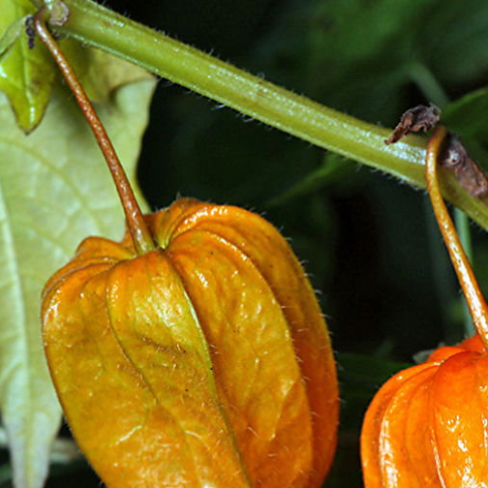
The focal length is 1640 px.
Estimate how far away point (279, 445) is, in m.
0.188
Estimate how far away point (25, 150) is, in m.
0.219
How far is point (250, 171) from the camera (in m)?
0.341
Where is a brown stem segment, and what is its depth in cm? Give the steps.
Pixel: (103, 142)
Opposite edges: (38, 14), (152, 249)
Size in pixels = √((152 − 38)² + (249 − 14)²) = 261 px
Physical size ≈ 3.0 cm
Depth = focal length × physical size ÷ size in pixels = 1640 × 3.0 ÷ 261 = 18.9 cm
